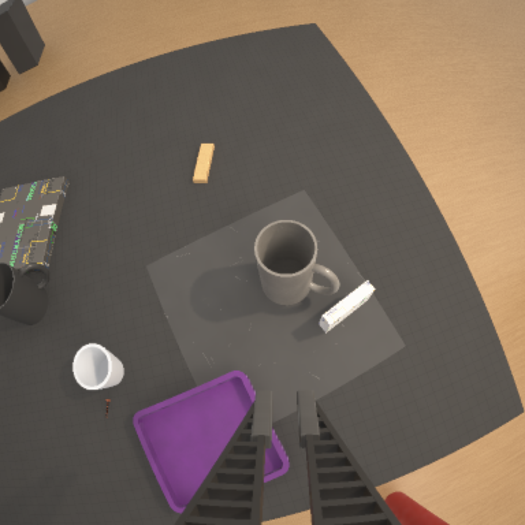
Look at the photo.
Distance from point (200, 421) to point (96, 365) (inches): 6.8 in
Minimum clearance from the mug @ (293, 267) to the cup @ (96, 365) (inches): 8.8 in
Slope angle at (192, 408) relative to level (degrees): 1 deg
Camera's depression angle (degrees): 67 deg
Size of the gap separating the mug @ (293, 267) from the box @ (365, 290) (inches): 0.5 in
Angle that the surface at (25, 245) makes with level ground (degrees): 0 deg
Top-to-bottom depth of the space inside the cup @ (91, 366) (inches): 2.0 in
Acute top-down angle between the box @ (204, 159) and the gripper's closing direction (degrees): 86 deg
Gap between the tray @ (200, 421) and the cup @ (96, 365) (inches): 2.0 in
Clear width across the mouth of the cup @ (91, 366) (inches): 2.1 in
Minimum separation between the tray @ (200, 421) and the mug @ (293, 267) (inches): 4.2 in
